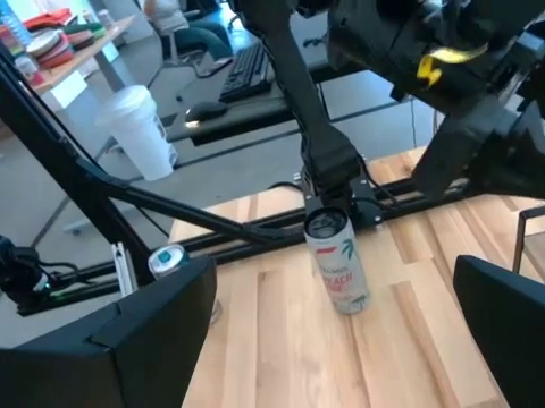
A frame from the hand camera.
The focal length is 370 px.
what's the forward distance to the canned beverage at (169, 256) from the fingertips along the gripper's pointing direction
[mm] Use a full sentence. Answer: The approach depth from the fingertips to the canned beverage at (169, 256) is about 349 mm.
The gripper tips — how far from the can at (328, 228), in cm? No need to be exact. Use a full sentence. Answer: The gap from the gripper tips to the can at (328, 228) is around 32 cm.
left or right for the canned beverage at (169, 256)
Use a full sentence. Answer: To grasp the canned beverage at (169, 256), the jaws have to slide left.
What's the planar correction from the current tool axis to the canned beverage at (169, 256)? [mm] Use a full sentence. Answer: In the tool frame, pointing the fingers straight at the canned beverage at (169, 256) calls for a shift of 194 mm to the left and 185 mm down.
